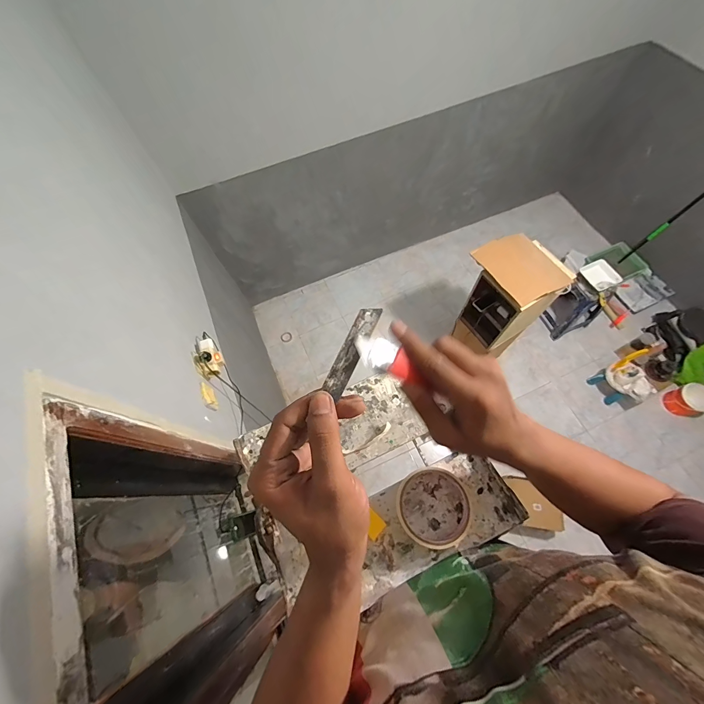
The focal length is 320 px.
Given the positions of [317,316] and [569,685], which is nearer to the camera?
[569,685]

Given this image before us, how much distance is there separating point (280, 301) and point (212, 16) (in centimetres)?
169.4

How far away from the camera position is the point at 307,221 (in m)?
2.191

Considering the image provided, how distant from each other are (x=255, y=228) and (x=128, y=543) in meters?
1.776

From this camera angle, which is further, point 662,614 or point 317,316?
point 317,316

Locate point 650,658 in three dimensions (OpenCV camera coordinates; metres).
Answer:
(0.171, 0.176, 0.184)

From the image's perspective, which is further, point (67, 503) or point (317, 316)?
point (317, 316)

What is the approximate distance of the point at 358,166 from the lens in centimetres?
197.0

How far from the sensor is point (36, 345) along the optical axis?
45.4 centimetres

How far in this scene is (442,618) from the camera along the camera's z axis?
29.2 centimetres

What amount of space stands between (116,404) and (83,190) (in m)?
0.564

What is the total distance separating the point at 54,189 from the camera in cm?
65.8

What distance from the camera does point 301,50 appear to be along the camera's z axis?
51.91 inches

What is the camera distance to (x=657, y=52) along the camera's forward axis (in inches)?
69.44

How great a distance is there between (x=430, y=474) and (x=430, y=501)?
0.105ft

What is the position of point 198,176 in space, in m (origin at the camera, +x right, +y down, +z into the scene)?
(-0.743, -0.851, 1.555)

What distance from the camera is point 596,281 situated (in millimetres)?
2122

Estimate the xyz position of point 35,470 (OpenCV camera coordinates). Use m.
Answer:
(-0.370, 0.139, 0.376)

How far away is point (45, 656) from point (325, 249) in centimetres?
240.3

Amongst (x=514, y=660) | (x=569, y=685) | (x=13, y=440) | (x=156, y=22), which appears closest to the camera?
(x=569, y=685)

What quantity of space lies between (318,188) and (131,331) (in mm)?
1662

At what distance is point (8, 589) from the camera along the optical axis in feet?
0.995

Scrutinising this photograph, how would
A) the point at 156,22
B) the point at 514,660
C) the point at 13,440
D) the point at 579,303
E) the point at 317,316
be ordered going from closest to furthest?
the point at 514,660
the point at 13,440
the point at 156,22
the point at 579,303
the point at 317,316
